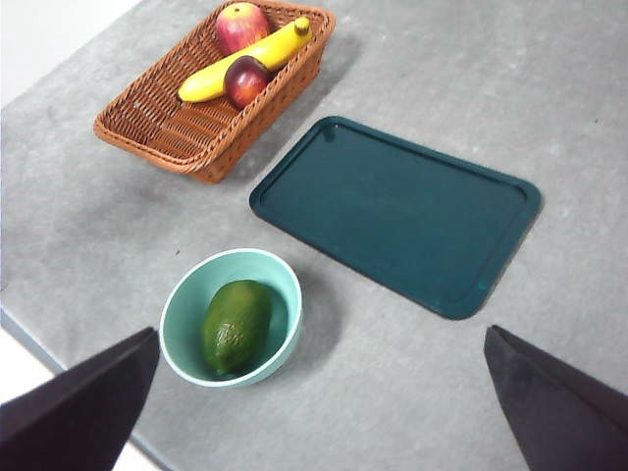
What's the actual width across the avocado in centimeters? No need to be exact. 5
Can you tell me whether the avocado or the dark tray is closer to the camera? avocado
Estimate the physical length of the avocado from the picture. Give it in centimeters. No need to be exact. 8
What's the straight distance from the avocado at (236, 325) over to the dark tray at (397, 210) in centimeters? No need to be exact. 19
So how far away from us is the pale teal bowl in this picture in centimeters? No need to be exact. 38
